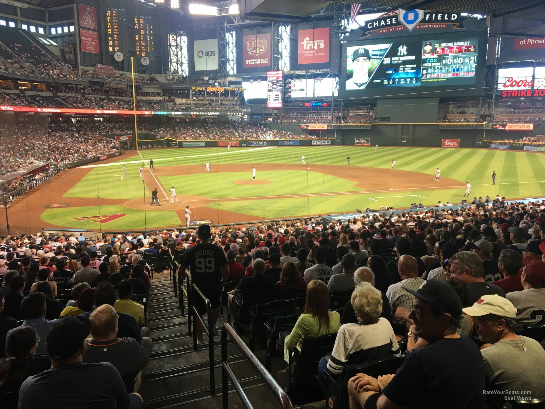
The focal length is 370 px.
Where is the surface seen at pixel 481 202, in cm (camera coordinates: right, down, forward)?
(1297, -13, 2316)

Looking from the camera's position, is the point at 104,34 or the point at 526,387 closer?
the point at 526,387

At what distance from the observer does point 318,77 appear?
77562mm

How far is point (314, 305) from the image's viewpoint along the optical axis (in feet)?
13.2

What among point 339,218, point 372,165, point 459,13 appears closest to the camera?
point 459,13

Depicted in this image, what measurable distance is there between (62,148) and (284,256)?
42.8 m

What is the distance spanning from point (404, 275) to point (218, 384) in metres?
2.82

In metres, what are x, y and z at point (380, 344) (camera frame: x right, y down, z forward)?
(0.98, 1.27, 3.38)

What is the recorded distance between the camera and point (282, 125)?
7631cm

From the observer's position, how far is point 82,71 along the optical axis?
68.8 metres

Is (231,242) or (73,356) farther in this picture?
(231,242)

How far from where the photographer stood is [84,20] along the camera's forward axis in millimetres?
72438

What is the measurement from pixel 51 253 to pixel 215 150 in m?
43.1

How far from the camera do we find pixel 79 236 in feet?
63.6

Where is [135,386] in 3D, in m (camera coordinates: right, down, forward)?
(-1.35, 1.78, 3.66)

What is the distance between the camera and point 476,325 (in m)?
3.14

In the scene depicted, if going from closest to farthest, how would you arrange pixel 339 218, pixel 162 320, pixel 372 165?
pixel 162 320 → pixel 339 218 → pixel 372 165

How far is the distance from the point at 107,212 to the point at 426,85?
56345mm

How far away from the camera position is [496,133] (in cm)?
6056

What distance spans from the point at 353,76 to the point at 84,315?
70.5 m

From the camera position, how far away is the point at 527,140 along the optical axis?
2180 inches

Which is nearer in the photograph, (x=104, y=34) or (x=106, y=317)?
(x=106, y=317)

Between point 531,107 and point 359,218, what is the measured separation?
6060 cm
